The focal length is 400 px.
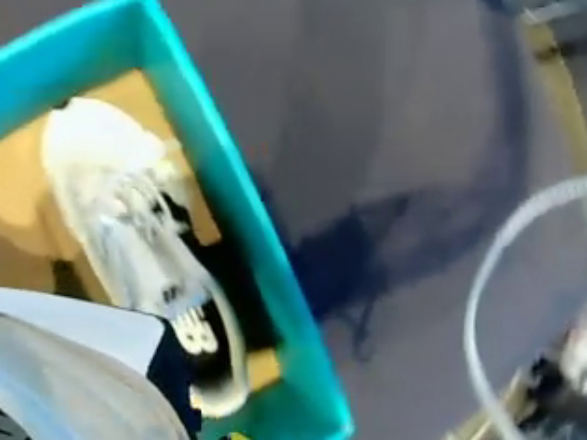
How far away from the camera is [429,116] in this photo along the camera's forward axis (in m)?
0.483

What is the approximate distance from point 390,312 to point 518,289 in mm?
260

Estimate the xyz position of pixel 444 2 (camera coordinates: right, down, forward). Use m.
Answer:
(0.251, -0.338, 0.515)

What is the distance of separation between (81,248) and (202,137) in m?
0.166

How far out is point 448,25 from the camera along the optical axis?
0.512 meters

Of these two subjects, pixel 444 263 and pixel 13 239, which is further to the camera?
pixel 444 263

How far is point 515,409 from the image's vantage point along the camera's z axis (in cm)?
166.3

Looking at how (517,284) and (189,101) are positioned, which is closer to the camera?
(189,101)

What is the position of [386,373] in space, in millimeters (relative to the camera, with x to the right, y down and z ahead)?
(121, 181, 450)

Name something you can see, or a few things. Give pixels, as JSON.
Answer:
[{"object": "shoe", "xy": [54, 370]}]

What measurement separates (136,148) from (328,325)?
27.1 centimetres

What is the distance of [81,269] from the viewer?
0.330 meters

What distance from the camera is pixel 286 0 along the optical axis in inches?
16.63

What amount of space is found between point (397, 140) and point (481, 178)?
152mm

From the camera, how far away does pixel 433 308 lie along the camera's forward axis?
0.476 metres

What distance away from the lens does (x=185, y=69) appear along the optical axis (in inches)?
9.45

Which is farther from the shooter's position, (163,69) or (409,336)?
(409,336)

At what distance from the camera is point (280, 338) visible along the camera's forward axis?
13.50 inches
